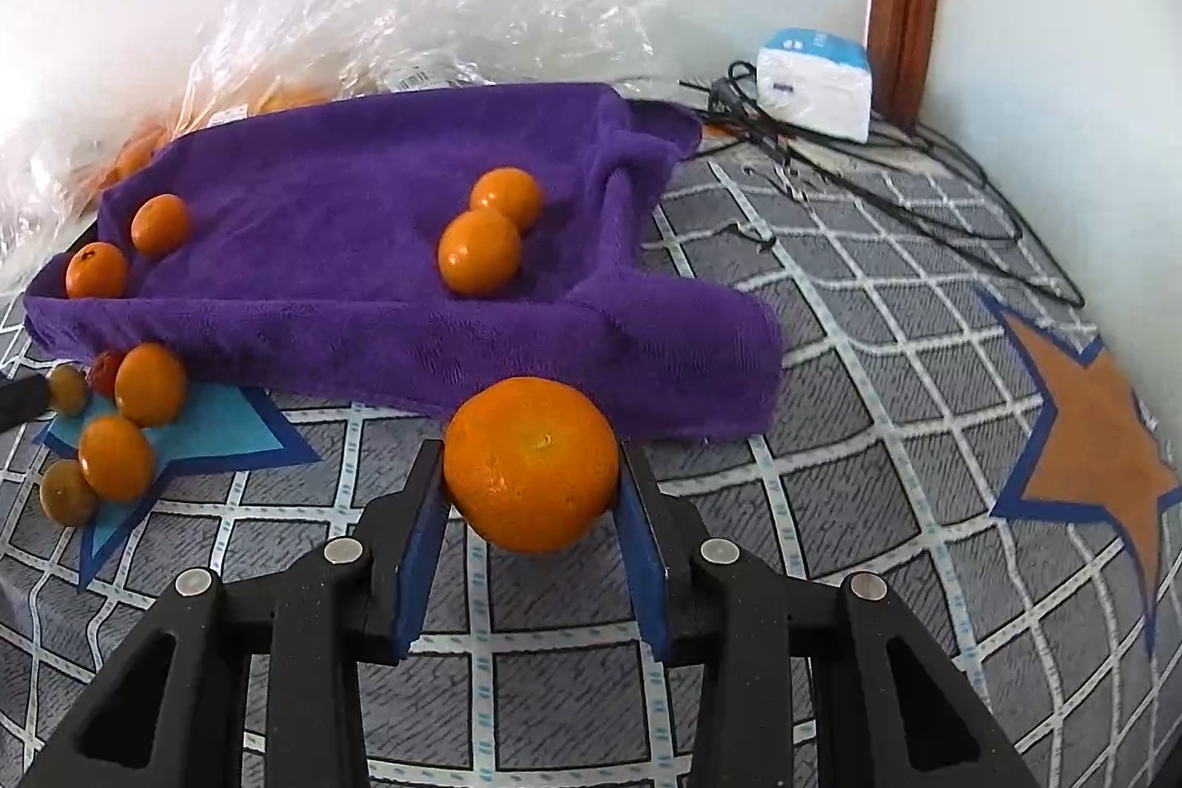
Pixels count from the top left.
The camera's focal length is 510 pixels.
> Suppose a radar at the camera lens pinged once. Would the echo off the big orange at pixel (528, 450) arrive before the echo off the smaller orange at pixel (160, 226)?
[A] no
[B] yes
B
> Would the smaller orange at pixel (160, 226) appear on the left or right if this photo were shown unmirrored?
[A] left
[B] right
A
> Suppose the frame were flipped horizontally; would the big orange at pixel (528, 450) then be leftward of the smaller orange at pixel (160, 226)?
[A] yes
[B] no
A
